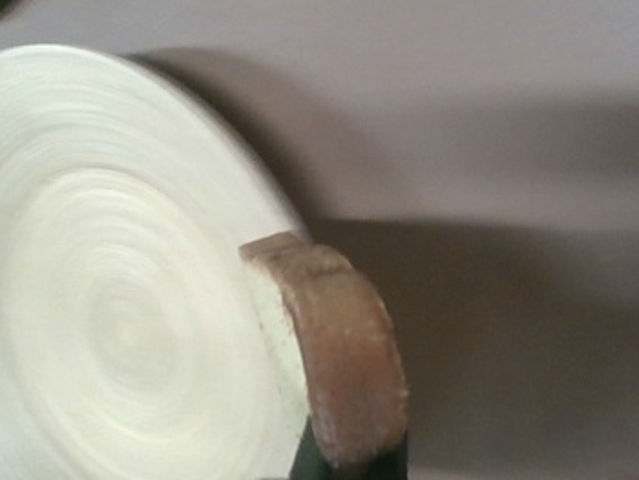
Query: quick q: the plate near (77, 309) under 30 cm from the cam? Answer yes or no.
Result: No.
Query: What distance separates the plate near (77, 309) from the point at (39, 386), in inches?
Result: 2.4 in.
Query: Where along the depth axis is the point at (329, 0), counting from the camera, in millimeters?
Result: 290 mm.
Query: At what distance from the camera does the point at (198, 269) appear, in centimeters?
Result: 33.8 cm.
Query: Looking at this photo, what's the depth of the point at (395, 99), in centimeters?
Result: 28.4 cm.
